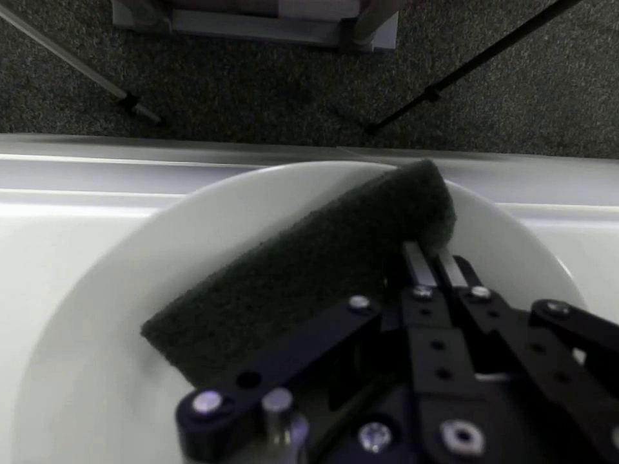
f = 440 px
Along the optical axis, the spot at 511,89 lies beyond the spot at 391,316 by 92.5 centimeters.
The image puts the spot at 207,53 at a depth of 98.8 centimeters.
The depth of the spot at 371,100 is 103.3 centimeters.
Of the spot at 13,311 and the spot at 269,135, the camera is closer to the spot at 13,311.
The spot at 298,200 appears at a camera distance of 17.1 centimeters.
Straight-line distance, the spot at 298,200 to the spot at 207,53: 93.0 centimeters.
